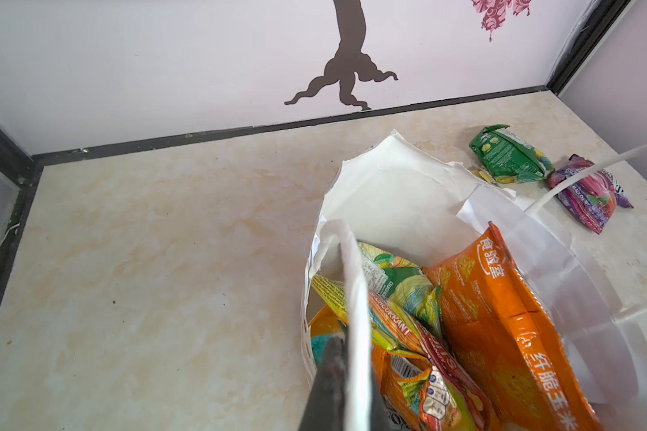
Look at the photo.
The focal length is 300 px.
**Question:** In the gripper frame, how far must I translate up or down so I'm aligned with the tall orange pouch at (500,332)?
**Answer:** 90 millimetres down

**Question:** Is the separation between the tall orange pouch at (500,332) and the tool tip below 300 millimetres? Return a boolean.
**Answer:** True

